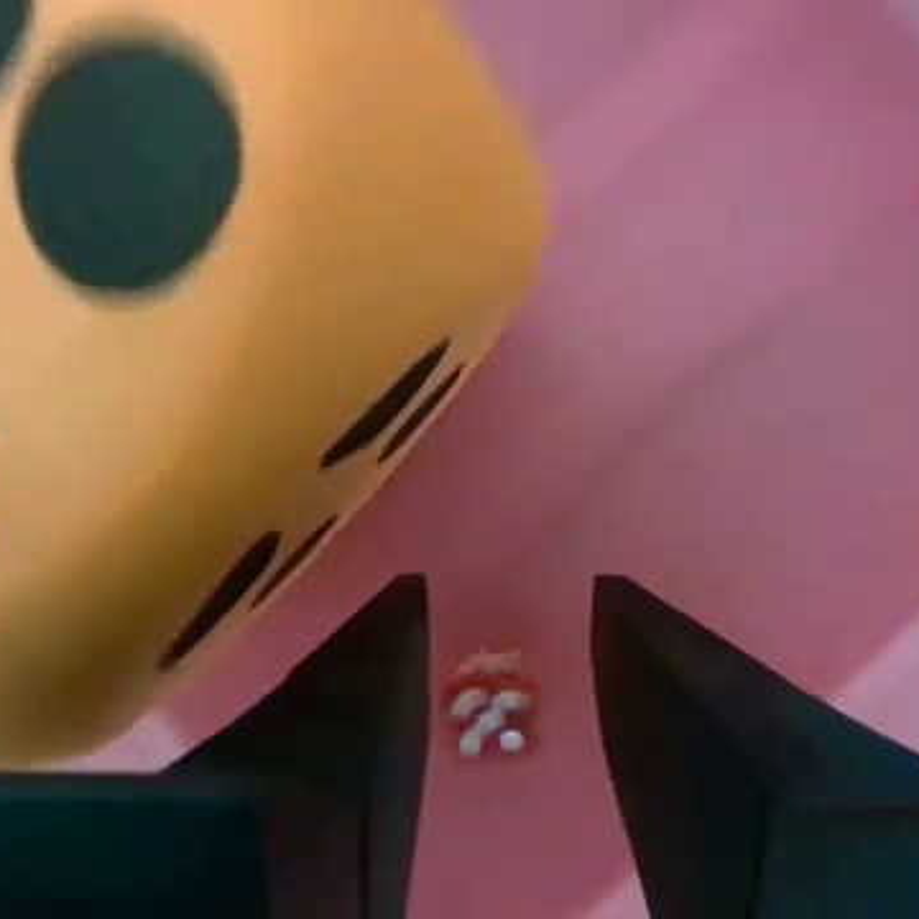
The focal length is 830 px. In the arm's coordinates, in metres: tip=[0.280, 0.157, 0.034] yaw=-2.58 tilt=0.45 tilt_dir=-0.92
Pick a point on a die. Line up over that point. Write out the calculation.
Die: at (70, 266)
Going straight down, the gripper lands at: (495, 602)
Gap right in the image ≈ -0.029 m
Gap up in the image ≈ 0.027 m
Image right, in the arm's axes = (cos(yaw), sin(yaw)) = (cos(-2.58), sin(-2.58)) = (-0.846, -0.533)
Image up, in the arm's axes = (-sin(yaw), cos(yaw)) = (0.533, -0.846)
Move = gap right × image right + gap up × image up = -0.029 × (-0.846, -0.533) + 0.027 × (0.533, -0.846) = (0.039, -0.007) m
Target = tip + move = (0.280, 0.157) + (0.039, -0.007) = (0.319, 0.150) m
Distance to move = √(0.039² + (-0.007)²) = 0.040 m
Lined up before the move (within 0.02 m)? 0.040 ≥ 0.02, so no
